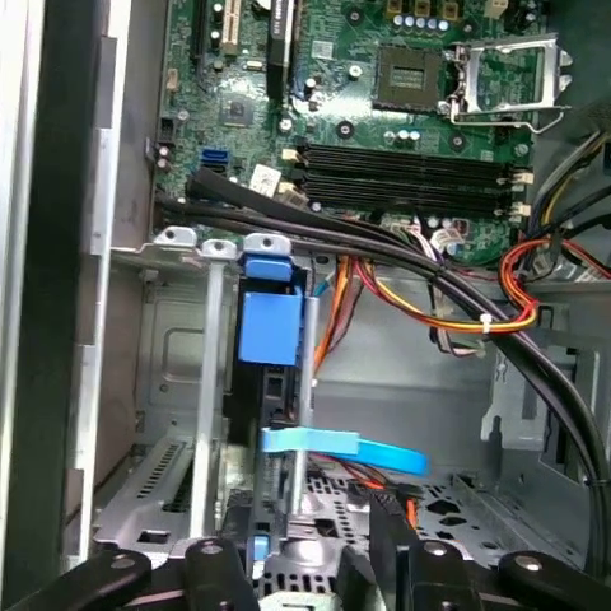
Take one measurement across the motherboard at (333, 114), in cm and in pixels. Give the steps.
Actual size: about 24.2 cm
Edge pixels: (162, 98), (529, 134)
Apparent size = sqrt((529 - 162)^2 + (134 - 98)^2) = 369 px
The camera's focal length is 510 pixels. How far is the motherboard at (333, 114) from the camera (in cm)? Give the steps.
Distance from the camera = focal length * actual size / apparent size = 510 * 24.2 / 369 = 33.4 cm
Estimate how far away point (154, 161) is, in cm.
31.9
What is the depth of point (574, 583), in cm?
9.7
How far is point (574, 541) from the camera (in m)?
0.257
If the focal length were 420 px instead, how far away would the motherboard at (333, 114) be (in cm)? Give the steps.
Distance from the camera = focal length * actual size / apparent size = 420 * 24.2 / 369 = 27.5 cm
